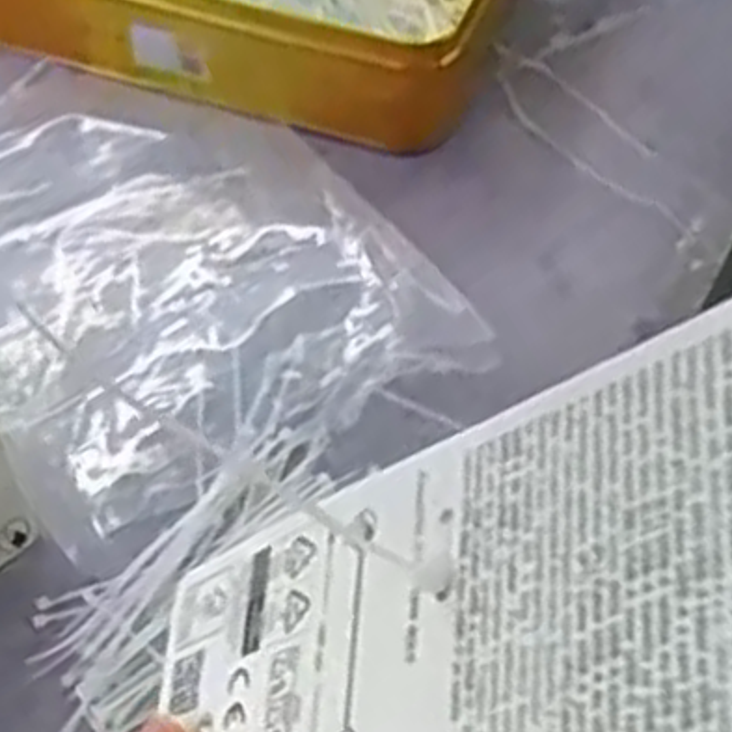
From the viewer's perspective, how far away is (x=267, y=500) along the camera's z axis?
48.3cm

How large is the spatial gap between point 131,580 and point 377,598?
27.7cm

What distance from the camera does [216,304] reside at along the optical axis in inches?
20.18

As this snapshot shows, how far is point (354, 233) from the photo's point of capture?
0.547 meters

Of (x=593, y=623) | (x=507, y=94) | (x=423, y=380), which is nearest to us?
(x=593, y=623)

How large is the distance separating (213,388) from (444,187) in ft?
0.498

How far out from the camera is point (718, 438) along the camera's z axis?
153 millimetres

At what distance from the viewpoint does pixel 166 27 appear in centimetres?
59.8

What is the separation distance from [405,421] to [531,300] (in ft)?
0.245

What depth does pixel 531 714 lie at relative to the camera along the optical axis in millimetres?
159

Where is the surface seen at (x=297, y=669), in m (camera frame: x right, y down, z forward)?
(-0.011, 0.048, 0.204)

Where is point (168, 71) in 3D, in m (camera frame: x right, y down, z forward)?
(-0.090, -0.133, 0.605)

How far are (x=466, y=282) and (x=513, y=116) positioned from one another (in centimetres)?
12.0

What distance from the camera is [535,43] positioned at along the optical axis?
648mm

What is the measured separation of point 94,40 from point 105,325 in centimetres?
17.5

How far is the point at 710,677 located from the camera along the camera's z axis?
141 mm

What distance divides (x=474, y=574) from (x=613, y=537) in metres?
0.025

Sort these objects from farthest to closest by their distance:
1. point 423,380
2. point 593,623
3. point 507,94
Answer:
point 507,94 → point 423,380 → point 593,623

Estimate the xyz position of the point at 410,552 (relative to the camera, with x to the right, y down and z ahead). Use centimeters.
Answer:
(0.7, 2.7, 19.2)

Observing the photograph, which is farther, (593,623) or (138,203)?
(138,203)

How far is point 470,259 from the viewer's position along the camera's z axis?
54.8cm

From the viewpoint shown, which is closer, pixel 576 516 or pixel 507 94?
pixel 576 516
